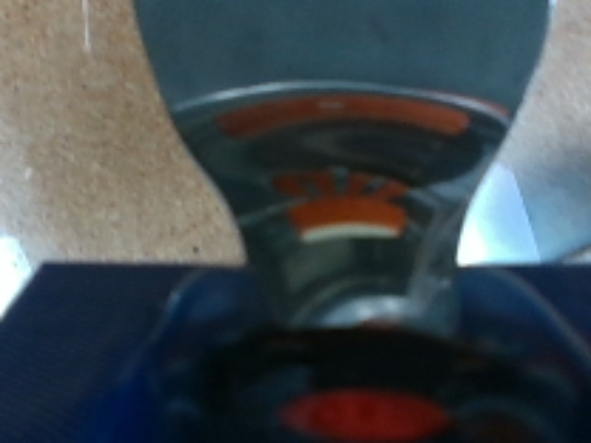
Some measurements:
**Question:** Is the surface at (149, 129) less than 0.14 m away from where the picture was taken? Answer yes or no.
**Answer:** no

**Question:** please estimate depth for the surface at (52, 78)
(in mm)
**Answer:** roughly 237 mm

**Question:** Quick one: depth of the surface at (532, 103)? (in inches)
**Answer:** roughly 10.0 in

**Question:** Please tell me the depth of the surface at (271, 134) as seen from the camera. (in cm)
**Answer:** roughly 9.5 cm

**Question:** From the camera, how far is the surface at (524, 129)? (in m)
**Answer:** roughly 0.255 m

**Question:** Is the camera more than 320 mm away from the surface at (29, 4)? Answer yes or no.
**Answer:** no

